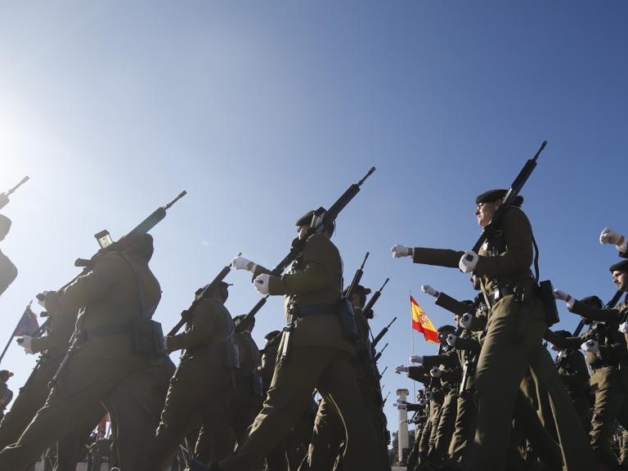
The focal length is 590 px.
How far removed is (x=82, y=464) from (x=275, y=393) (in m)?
16.6

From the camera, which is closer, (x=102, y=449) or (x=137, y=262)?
(x=137, y=262)

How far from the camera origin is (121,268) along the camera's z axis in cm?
514

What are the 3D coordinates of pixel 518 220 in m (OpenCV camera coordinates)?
(1.76, -0.13, 4.98)

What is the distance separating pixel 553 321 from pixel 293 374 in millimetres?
2112

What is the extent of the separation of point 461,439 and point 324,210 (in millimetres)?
3062

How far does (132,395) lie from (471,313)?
4.34m

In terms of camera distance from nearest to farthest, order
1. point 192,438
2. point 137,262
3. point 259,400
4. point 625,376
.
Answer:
point 137,262
point 625,376
point 259,400
point 192,438

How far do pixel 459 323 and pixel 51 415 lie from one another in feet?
14.0

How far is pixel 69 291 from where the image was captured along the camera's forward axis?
4.84 metres

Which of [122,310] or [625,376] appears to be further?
[625,376]

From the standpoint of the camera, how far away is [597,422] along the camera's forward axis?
6762mm

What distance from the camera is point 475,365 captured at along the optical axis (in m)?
4.96

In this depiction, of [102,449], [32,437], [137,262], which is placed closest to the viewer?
[32,437]

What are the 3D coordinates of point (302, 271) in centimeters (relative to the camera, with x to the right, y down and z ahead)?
(-9, 29, 487)

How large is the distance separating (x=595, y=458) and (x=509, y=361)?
3.17 feet

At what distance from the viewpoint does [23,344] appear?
7056mm

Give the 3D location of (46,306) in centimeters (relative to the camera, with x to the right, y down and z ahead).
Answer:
(-212, 57, 502)

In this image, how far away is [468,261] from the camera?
463 cm

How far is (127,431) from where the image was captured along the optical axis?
15.2 ft

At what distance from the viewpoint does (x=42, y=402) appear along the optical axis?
722 cm

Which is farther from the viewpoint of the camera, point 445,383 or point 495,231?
point 445,383

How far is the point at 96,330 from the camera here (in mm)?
4811
